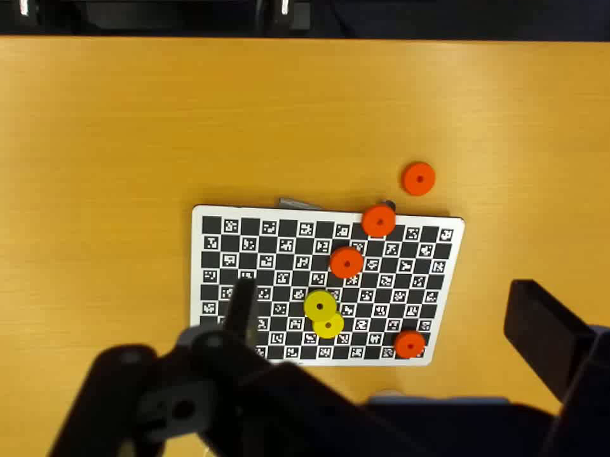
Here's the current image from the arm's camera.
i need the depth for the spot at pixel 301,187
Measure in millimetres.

506mm

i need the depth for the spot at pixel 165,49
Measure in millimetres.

446mm

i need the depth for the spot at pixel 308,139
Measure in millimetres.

491mm

